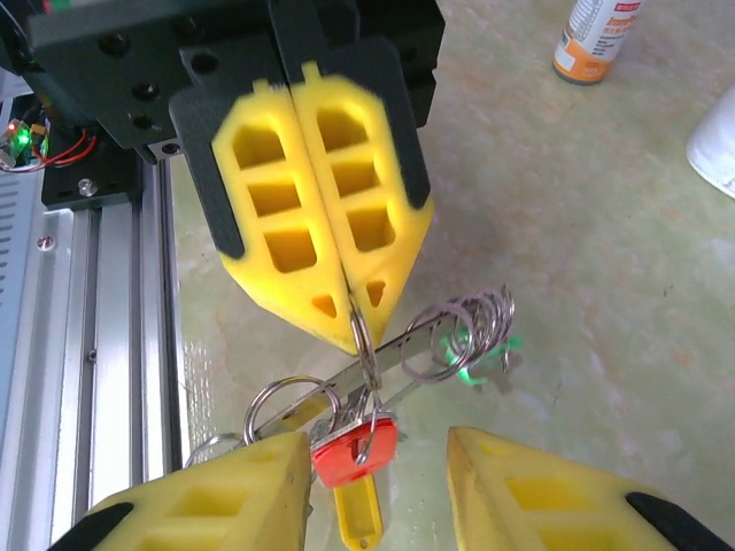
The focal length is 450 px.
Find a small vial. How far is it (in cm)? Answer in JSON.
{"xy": [598, 28], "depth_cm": 37.4}
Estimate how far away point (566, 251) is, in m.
0.33
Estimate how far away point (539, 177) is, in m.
0.36
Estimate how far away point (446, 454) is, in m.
0.26
